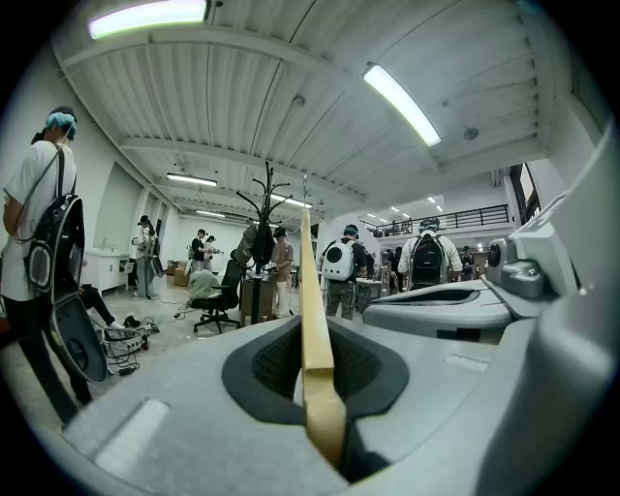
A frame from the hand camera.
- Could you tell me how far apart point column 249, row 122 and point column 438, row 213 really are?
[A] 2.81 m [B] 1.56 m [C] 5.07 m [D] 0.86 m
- C
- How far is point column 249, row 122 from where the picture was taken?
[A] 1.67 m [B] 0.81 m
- A
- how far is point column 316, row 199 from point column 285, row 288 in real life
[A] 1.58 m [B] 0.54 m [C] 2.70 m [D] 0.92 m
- C
